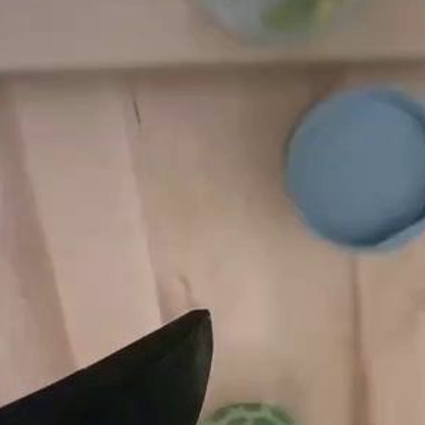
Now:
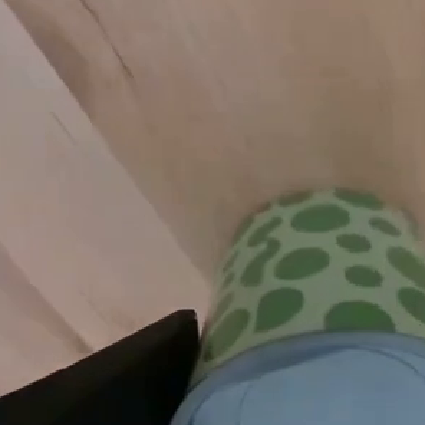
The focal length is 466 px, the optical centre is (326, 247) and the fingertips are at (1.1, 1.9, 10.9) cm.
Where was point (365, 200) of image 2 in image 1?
[284, 419]
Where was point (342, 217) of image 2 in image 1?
out of view
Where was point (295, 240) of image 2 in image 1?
out of view
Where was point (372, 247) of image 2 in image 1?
out of view
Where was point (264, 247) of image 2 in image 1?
out of view
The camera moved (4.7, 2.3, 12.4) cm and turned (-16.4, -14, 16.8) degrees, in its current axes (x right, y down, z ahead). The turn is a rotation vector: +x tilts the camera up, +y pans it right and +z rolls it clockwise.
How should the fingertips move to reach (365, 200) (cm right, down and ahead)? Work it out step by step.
In image 1: (284, 419)
Lens distortion: small
Without the rotation = (284, 419) rotated by (16.4, 14, -16.8) degrees = (427, 269)
Disparity in y = 269 - 200 = 69 px
Pixels from centre = 269 - 247 = 22 px
Depth = (focal length * move down - pixels from centre * move ahead) / disparity = (466 * 2.3 - 22 * 12.4) / 69 = (1071.8 - 272.8) / 69 = 799 / 69 = 11.6 cm
Right of the camera = (x - centre x) * depth / focal length = (365 - 326) * 11.6 / 466 = 1.0 cm
Down from the camera = (y - centre y) * depth / focal length = (200 - 247) * 11.6 / 466 = -1.2 cm
Offset = (right, down, depth) - fingertips = (1.0, -1.2, 11.6) - (1.1, 1.9, 10.9) = (-0.1, -3.1, 0.7) cm
Between the fingers? no
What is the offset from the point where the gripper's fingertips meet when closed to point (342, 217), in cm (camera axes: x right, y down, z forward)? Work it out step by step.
In image 1: out of view, so can't triangulate
Depth ~ 11.0 cm
Right of the camera = (x - centre x) * depth / focal length = (342 - 326) * 11.0 / 466 = 0.4 cm
Down from the camera = (y - centre y) * depth / focal length = (217 - 247) * 11.0 / 466 = -0.7 cm
Offset = (right, down, depth) - fingertips = (0.4, -0.7, 11.0) - (1.1, 1.9, 10.9) = (-0.7, -2.6, 0.1) cm
Between the fingers? no
